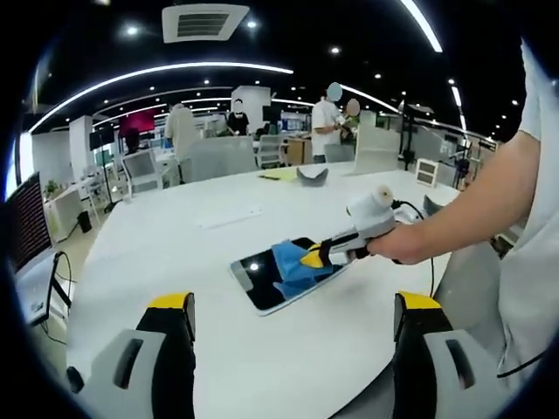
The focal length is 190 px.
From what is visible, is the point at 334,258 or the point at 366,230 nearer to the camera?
the point at 366,230

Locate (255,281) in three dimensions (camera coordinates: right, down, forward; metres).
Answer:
(-0.075, 0.143, 0.371)

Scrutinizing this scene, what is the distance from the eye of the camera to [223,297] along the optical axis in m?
0.33

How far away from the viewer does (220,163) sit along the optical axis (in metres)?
1.14

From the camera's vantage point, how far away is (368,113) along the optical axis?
504.5 centimetres

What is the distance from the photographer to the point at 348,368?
20.0cm

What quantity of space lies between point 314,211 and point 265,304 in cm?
44.0

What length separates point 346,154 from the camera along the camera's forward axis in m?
1.74

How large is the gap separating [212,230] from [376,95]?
622.2cm

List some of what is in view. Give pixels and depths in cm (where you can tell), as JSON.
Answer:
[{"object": "blue cloth", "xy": [293, 262], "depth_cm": 34.7}, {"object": "mirror", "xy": [277, 274]}, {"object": "white table", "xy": [157, 252], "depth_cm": 42.5}]

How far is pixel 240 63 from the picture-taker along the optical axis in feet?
10.12

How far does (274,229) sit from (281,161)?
2973 millimetres

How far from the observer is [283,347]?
24.1cm

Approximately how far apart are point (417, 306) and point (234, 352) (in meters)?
0.28

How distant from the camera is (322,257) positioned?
0.31 m

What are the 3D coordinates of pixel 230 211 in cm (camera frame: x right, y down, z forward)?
(-22.9, -0.9, 67.6)

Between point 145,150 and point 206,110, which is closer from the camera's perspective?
point 145,150

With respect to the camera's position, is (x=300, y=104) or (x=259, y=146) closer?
(x=259, y=146)
